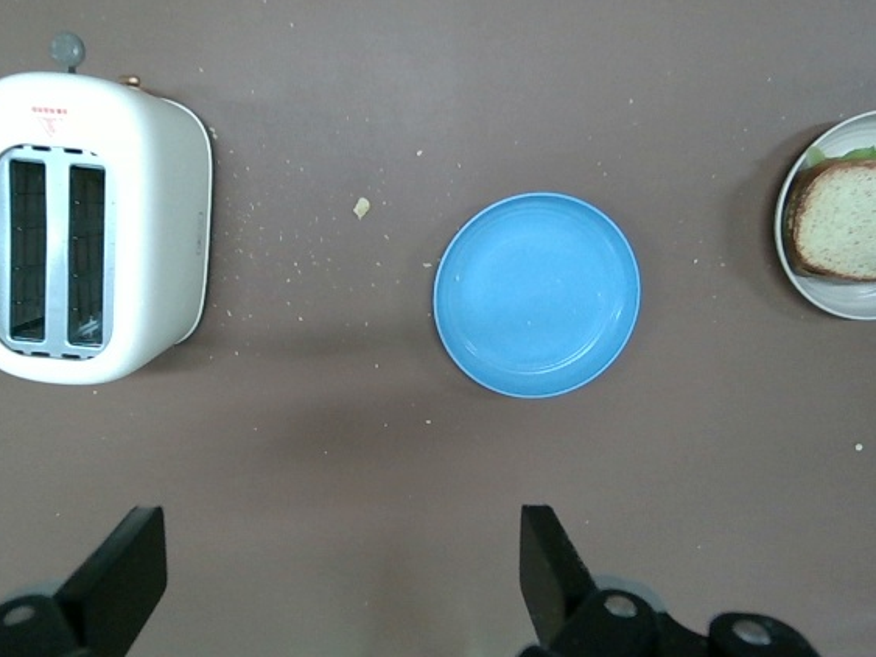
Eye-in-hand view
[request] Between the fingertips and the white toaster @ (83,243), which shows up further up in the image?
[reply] the white toaster @ (83,243)
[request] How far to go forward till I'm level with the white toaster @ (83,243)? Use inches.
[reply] 11.5
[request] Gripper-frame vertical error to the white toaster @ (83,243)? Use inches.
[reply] 2.8 up
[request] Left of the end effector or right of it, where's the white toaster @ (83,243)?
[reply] left
